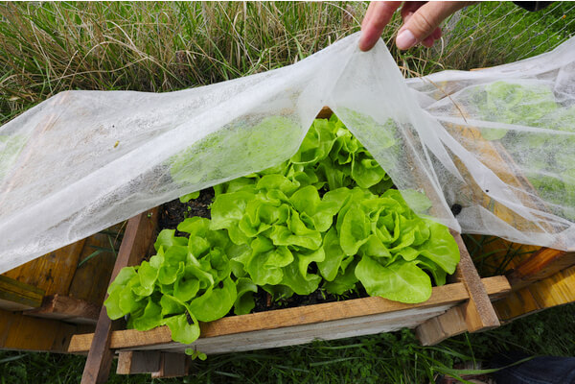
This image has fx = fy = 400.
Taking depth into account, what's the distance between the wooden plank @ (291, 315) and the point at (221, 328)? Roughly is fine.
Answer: 12 centimeters
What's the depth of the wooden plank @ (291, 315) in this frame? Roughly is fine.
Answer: 66 centimeters
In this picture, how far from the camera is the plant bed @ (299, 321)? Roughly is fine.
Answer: 66 centimeters
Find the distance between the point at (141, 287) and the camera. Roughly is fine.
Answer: 67 centimeters
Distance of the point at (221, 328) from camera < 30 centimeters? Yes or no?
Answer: no
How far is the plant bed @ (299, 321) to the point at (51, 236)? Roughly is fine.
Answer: 40 centimeters
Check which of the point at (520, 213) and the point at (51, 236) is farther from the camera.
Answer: the point at (520, 213)
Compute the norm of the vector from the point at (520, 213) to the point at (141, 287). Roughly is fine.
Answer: 66 centimeters
